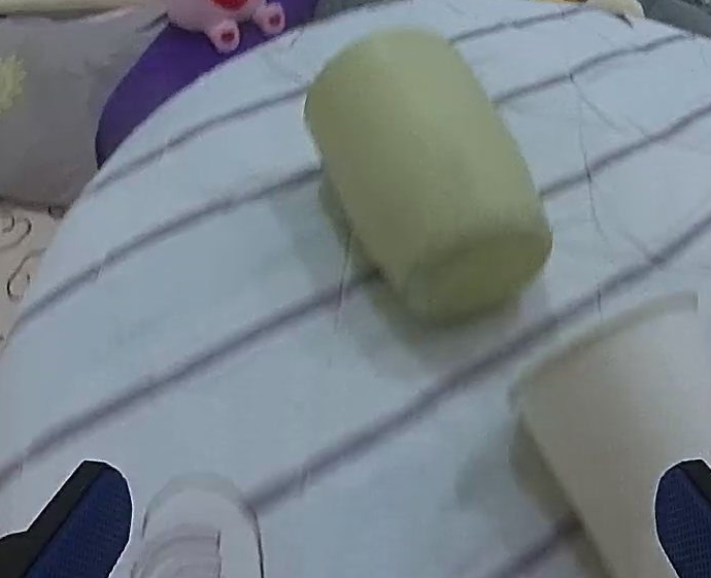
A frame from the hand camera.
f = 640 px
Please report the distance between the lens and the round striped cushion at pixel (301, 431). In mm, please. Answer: 226 mm
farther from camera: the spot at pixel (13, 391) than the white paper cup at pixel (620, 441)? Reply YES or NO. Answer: YES
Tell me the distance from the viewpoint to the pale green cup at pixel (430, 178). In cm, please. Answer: 22.4 cm
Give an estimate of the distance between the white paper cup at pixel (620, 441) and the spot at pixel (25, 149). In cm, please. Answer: 92.6 cm
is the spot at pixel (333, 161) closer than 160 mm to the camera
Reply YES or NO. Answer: NO
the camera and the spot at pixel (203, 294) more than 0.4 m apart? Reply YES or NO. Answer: NO
